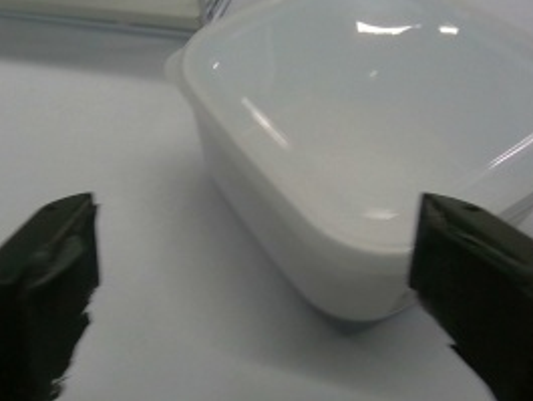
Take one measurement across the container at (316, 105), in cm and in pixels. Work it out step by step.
Physical size ≈ 12.2 cm
Edges: (240, 216), (496, 21)
Size in pixels = sqrt((496 - 240)^2 + (216 - 21)^2) = 322 px
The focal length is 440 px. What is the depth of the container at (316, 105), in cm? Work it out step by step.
Distance from the camera = focal length * physical size / size in pixels = 440 * 12.2 / 322 = 16.7 cm
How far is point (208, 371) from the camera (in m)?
0.16
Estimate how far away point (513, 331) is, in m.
0.07
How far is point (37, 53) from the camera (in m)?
0.29
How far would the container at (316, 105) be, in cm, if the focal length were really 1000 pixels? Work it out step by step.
Distance from the camera = focal length * physical size / size in pixels = 1000 * 12.2 / 322 = 37.9 cm
